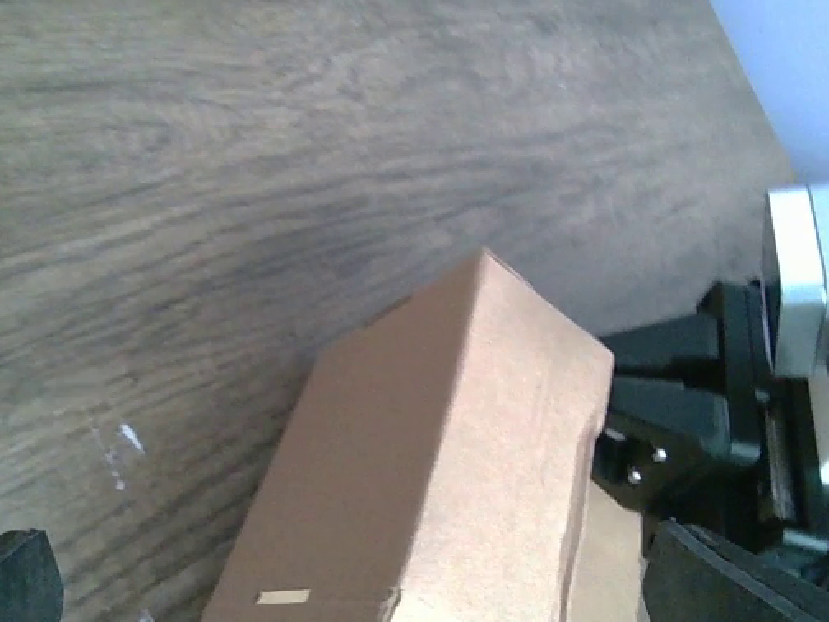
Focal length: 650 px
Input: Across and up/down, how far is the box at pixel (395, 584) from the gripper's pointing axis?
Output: right by 1.0 centimeters, down by 3.8 centimeters
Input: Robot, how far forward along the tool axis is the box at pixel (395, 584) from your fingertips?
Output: 3.2 centimeters
